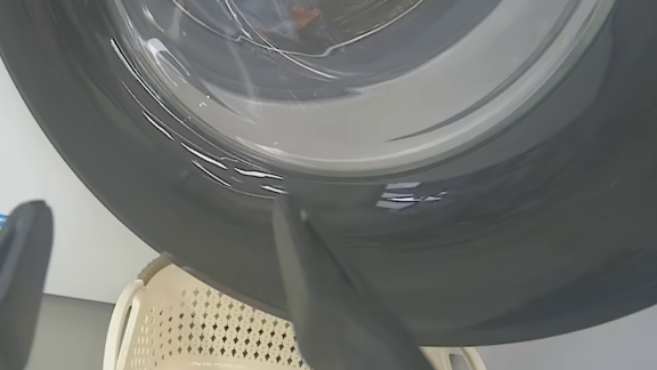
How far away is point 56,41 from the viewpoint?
1.232 ft

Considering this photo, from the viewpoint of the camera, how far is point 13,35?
0.367 metres

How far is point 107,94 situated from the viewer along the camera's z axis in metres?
0.389

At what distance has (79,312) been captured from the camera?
0.604 meters

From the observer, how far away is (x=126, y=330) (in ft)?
1.510

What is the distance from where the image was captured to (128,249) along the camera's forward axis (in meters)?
0.544

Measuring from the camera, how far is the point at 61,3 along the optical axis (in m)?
0.365

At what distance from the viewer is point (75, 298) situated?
586 mm

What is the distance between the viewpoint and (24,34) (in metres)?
0.368
